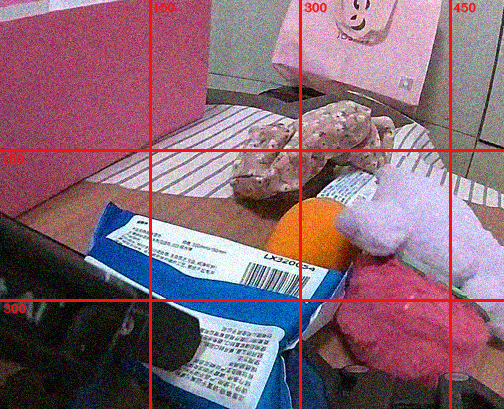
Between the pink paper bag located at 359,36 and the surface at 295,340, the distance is 84.0 cm.
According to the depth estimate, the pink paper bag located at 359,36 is 85.4 cm from the camera.
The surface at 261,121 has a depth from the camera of 38.7 cm.
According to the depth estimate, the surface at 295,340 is 13.2 cm from the camera.
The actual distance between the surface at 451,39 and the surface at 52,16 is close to 90.8 cm.
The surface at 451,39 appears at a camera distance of 88.4 cm.
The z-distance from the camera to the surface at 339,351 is 17.4 cm.
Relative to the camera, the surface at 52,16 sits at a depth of 20.5 cm.
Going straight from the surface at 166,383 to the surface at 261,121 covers 28.6 cm.
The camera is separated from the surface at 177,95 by 34.0 cm.
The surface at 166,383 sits 13.2 cm from the camera.
